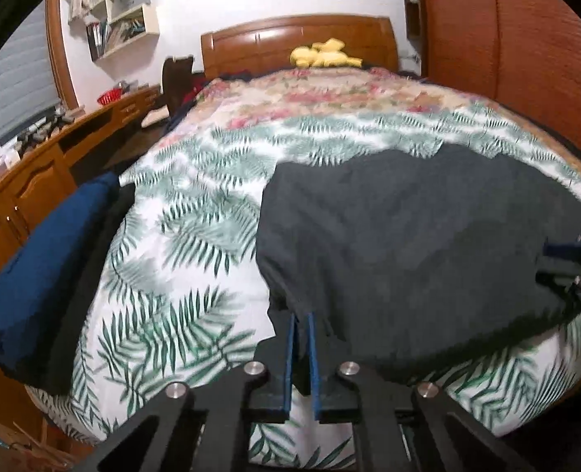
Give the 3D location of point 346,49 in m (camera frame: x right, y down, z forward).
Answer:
(0.395, -1.400, 1.477)

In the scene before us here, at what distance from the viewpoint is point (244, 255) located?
24.8 cm

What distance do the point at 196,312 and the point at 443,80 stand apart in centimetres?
178.8

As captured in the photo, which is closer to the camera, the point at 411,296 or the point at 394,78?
the point at 411,296

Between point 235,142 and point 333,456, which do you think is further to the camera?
point 235,142

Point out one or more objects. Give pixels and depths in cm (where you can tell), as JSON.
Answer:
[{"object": "bed", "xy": [172, 268], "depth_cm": 25.4}, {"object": "yellow plush toy", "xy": [325, 53], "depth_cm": 140.3}, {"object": "slatted wooden wardrobe", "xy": [531, 62]}, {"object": "large black garment", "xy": [407, 247], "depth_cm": 16.4}]

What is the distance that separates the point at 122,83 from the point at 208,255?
7.357ft

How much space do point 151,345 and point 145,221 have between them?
0.21m

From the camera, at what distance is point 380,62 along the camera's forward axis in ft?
5.03

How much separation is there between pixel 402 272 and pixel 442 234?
52mm

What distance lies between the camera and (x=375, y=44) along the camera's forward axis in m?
1.46

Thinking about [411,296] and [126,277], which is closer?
[411,296]

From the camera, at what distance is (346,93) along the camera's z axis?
0.96 m

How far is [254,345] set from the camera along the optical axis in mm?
165

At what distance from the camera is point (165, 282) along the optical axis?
23.8 centimetres

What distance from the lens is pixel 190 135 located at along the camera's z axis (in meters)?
0.76

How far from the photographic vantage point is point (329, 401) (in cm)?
6.0

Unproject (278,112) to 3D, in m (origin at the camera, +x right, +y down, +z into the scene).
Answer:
(-0.044, -0.413, 0.773)
